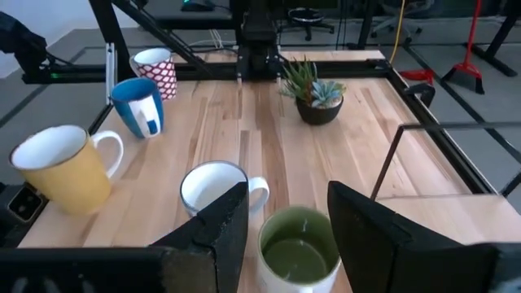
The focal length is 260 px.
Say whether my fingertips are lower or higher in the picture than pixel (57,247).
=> higher
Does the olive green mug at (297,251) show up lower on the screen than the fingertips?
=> yes
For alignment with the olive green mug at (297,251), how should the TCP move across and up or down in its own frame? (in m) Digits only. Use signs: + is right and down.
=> +0.035, +0.211
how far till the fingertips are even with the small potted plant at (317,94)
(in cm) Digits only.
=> 43.0
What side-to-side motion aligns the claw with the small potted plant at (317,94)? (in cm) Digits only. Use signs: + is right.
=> +9.3
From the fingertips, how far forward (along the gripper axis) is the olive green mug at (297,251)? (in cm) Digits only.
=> 20.0
